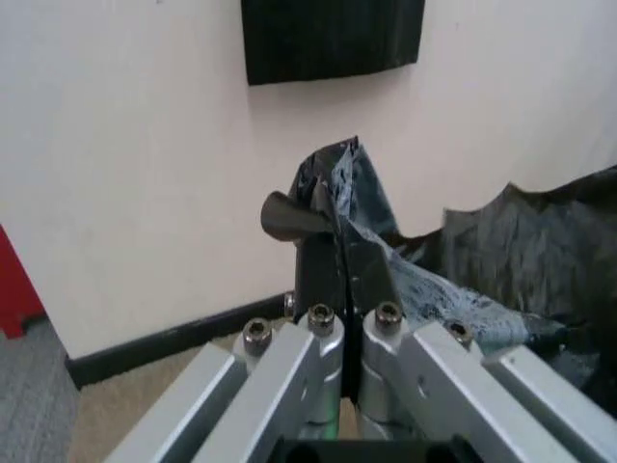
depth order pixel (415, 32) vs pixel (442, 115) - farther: Pixel (442, 115).
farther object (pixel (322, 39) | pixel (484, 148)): Pixel (484, 148).
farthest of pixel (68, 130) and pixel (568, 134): Pixel (568, 134).
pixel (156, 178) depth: 508 mm.
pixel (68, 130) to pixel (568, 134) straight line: 1058 mm.
